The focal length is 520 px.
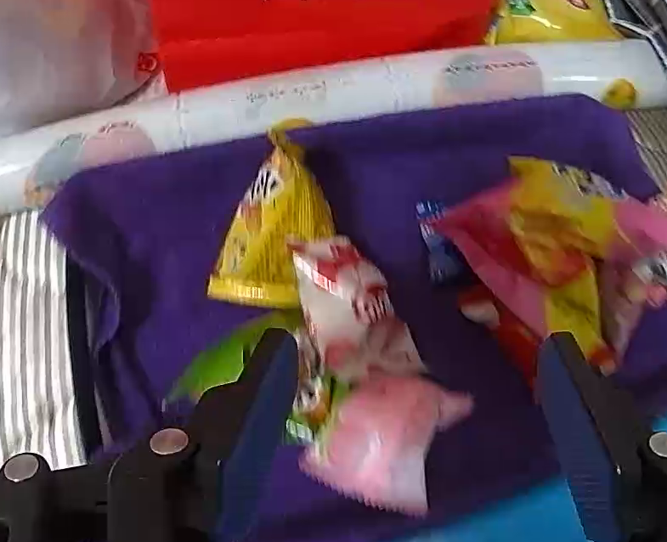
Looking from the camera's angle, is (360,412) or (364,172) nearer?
(360,412)

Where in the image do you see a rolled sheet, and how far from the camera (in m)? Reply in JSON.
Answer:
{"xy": [408, 89], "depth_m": 0.290}

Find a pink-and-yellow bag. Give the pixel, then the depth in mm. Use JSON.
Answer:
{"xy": [544, 242], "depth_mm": 213}

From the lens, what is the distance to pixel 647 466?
6.7cm

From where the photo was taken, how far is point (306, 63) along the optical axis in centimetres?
31.6

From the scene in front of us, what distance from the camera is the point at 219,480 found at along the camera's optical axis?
0.076 meters

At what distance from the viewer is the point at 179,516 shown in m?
0.070

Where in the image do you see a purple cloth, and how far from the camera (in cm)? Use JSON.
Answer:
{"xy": [153, 242], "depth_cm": 27.3}

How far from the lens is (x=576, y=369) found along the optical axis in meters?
0.094

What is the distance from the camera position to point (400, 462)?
203mm

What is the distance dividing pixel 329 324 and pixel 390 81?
153 millimetres

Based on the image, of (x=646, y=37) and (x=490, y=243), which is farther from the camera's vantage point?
(x=646, y=37)

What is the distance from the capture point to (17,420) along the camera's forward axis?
0.745ft

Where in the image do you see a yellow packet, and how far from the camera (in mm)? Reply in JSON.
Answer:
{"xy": [272, 234], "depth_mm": 237}

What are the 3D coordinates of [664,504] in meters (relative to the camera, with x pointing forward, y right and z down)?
(0.061, 0.046, 0.036)

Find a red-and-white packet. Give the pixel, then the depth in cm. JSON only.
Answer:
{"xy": [348, 302], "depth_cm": 21.9}

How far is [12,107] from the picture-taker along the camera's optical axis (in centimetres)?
24.6

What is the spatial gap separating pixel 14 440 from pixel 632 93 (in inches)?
18.16

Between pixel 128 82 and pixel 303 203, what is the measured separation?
17.9 cm

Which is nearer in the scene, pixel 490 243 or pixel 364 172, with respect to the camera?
pixel 490 243

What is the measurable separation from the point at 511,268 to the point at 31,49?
27.5 cm

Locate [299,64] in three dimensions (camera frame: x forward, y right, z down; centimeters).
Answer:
(31.7, -2.4, -13.0)
